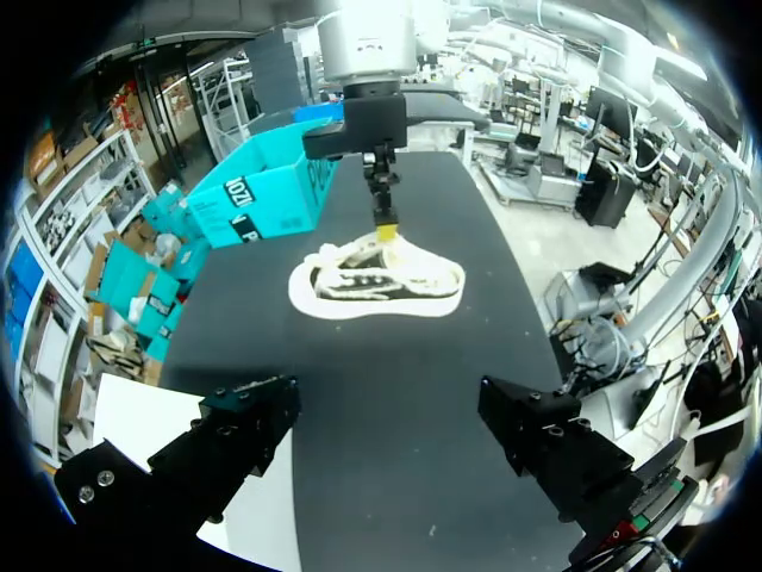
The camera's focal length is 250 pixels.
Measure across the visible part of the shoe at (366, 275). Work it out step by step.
Actual size: about 26.2 cm
Endpoints: (289, 277), (464, 273)
Size in pixels = sqrt((464 - 289)^2 + (277 - 273)^2) = 175 px
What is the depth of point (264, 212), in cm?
45.1
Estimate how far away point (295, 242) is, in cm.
48.9
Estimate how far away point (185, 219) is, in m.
1.452
